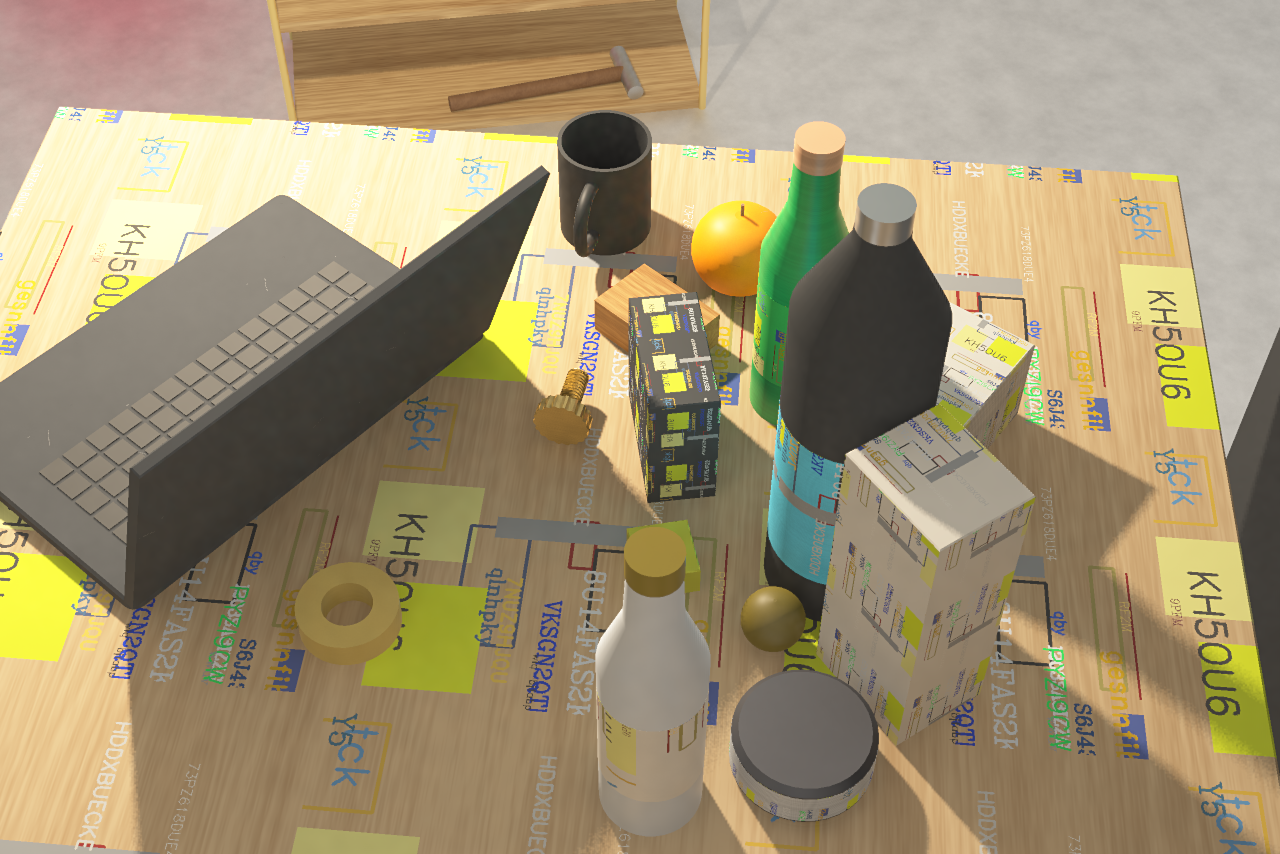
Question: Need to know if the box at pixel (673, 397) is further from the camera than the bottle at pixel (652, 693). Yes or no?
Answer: Yes.

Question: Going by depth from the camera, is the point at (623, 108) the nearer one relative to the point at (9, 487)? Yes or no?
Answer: No.

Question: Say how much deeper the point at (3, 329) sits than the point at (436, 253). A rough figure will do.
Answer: 9 inches.

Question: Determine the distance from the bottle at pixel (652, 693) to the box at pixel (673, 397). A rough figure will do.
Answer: 10 inches.

